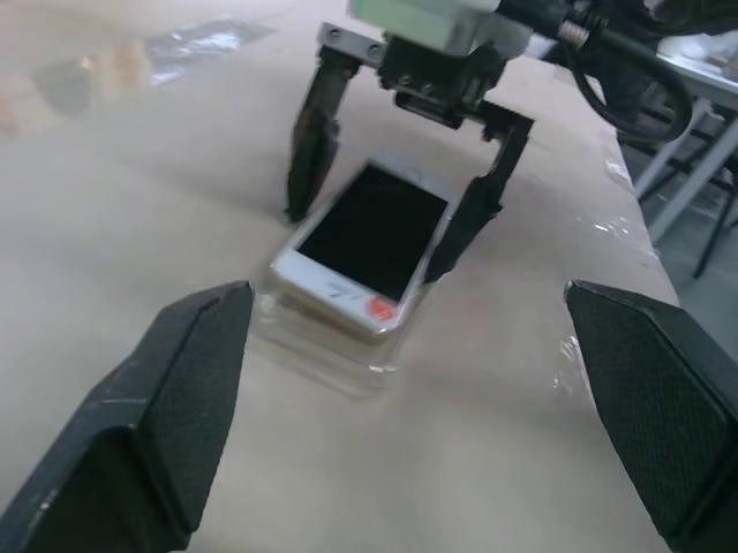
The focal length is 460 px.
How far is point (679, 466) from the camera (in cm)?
6.4
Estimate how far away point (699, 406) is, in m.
0.062
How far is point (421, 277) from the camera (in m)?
0.202
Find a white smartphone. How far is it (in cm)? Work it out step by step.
Position in the image: (358, 258)
Opposite edges: (318, 210), (423, 273)
Span in pixels = sqrt((423 - 318)**2 + (273 - 210)**2) = 122 px
Real span ~ 5.7 cm
Distance = focal length * real span / span in pixels = 460 * 5.7 / 122 = 21.5 cm
